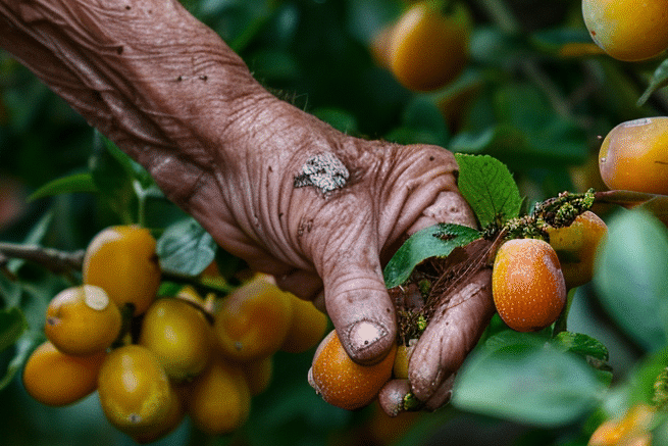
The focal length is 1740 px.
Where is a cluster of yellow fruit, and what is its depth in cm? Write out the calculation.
Pixel: (163, 341)
Edge pixels: (38, 347), (314, 344)
Size in the image = sqrt((314 - 38)^2 + (347 - 344)^2) = 276 px
True size ≈ 12.6 cm
Distance = focal length * true size / size in the image = 1740 * 12.6 / 276 = 79.4 cm
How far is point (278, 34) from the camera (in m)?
1.146
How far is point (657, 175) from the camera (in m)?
0.632
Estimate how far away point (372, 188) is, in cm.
73.6
